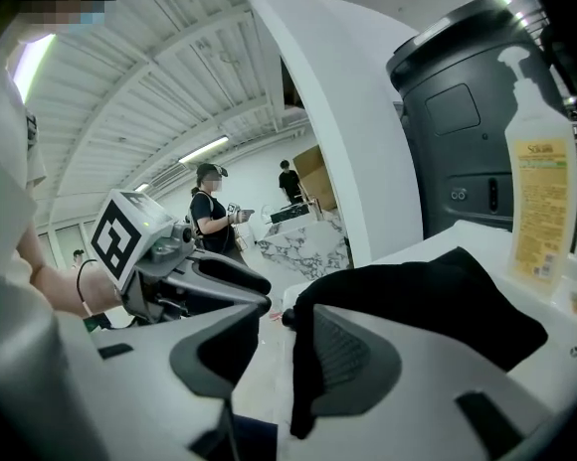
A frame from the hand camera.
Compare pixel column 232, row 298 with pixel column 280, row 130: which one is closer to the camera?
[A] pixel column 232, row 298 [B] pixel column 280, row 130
A
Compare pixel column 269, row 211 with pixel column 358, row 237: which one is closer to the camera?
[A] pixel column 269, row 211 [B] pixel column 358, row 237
B
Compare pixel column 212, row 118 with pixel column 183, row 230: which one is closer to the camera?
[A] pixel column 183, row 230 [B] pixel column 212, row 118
A
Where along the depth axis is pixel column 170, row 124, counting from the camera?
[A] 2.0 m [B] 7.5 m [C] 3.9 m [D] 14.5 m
A
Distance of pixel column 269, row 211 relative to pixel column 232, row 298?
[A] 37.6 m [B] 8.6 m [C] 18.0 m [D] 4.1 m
D
